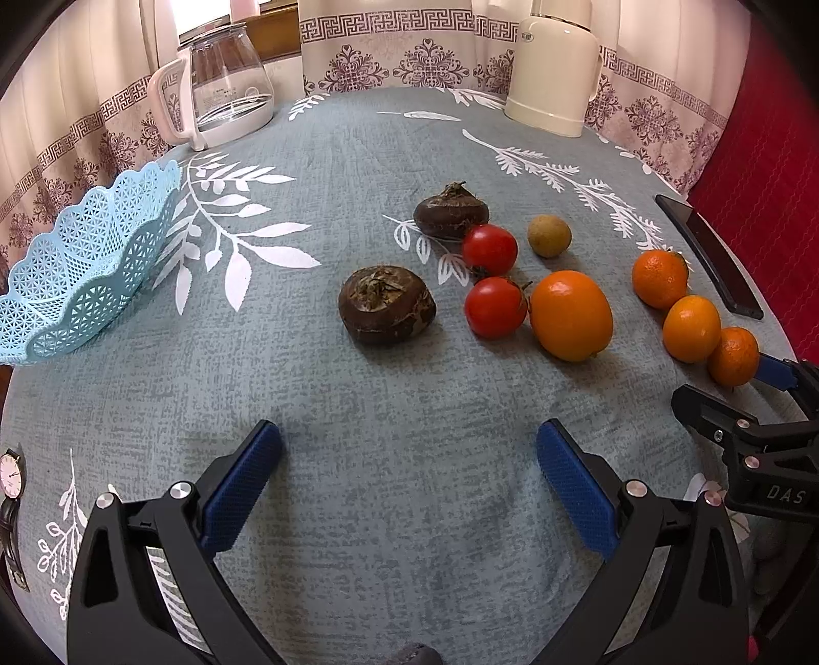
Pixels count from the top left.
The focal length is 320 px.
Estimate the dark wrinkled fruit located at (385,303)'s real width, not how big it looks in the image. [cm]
3.9
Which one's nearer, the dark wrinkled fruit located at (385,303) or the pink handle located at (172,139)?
dark wrinkled fruit
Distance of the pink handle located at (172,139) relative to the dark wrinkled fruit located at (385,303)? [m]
0.433
